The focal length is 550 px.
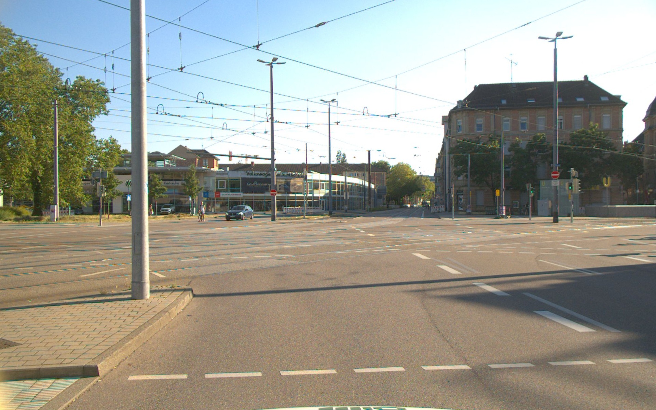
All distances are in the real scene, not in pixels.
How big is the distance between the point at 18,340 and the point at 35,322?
0.75m

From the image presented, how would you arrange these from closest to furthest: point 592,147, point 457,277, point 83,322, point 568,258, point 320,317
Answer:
point 83,322, point 320,317, point 457,277, point 568,258, point 592,147

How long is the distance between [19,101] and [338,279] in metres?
56.8

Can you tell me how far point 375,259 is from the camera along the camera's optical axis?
15.4 metres

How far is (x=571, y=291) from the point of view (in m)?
10.6

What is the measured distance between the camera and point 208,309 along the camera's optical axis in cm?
824

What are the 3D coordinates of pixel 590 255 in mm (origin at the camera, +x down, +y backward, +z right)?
(1637, -17593, 8204)

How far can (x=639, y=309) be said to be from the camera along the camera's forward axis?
8.83 meters

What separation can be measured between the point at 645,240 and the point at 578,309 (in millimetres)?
18258

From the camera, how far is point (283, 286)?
10.7 m

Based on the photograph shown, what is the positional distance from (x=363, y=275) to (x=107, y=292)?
5.55 metres

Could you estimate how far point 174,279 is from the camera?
11367mm

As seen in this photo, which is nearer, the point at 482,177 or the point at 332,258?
the point at 332,258

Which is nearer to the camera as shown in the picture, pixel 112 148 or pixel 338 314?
pixel 338 314

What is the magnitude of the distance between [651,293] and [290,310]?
7029mm

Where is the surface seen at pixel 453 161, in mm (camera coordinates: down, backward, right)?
(-5451, -77999, 17042)

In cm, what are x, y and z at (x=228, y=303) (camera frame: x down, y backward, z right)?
(153, -865, -164)

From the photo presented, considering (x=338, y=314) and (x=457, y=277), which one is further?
(x=457, y=277)

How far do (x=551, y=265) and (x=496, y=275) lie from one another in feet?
10.5

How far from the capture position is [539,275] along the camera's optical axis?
12.9 m

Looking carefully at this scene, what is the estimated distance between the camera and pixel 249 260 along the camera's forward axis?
1526cm

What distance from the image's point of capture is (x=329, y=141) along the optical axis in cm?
7176

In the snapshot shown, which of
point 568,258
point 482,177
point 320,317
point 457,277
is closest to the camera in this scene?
point 320,317
